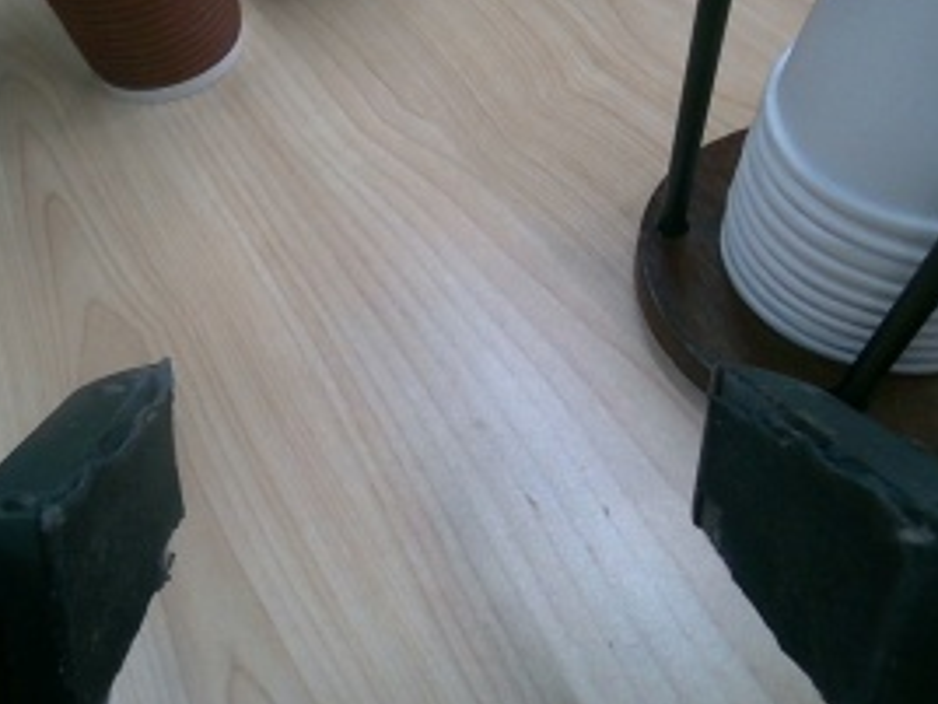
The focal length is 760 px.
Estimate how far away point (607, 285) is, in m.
0.22
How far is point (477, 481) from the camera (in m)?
0.19
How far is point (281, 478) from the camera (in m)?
0.20
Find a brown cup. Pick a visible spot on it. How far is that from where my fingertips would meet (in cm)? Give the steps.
Where the fingertips would meet: pixel (435, 429), depth ≈ 11.2 cm
Brown cup: pixel (145, 5), depth ≈ 26.3 cm
Forward = object depth - fingertip depth = 26.3 - 11.2 = 15.1 cm
Right of the fingertips ≈ -8.9 cm
Down from the fingertips ≈ -13.6 cm
Distance = √(forward² + right² + down²) = √(15.1² + (-8.9)² + (-13.6)²) = 22.2 cm
